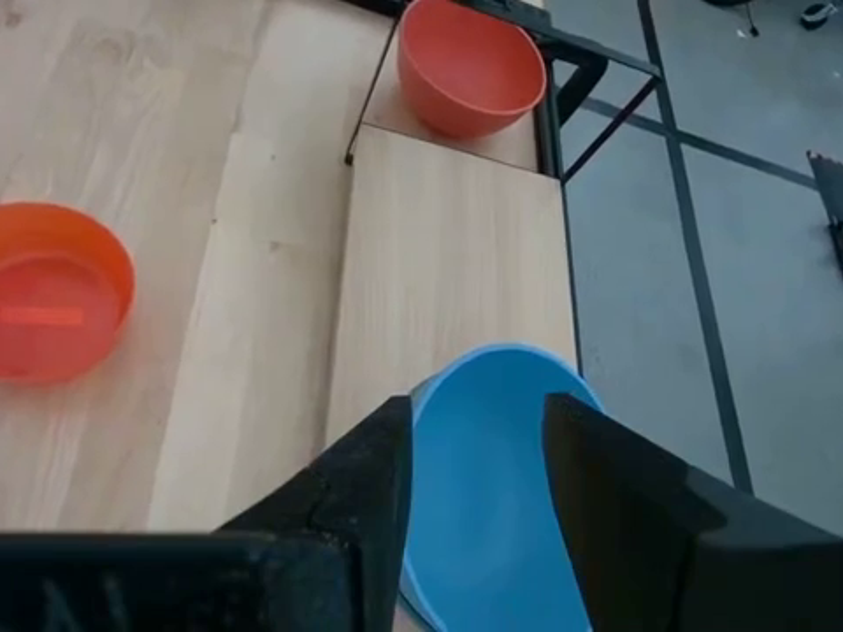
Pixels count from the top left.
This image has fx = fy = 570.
**Question:** To have my jaws aim straight at the blue bowl at (497,459), which way in my camera view: up or down?
**Answer:** Down

**Question:** What side-to-side motion aligns the claw with the blue bowl at (497,459)?
**Answer:** 3.7 cm right

**Question:** Distance, please: fingertips to the bare pale board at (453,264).
**Answer:** 35.4 cm

**Question:** Sideways move to line up with the orange bowl at (18,288), please.
**Answer:** 28.0 cm left

**Question:** Would moving the gripper 49 cm in its pointing direction leave it still before the orange bowl at (18,288)? Answer yes or no.
**Answer:** No

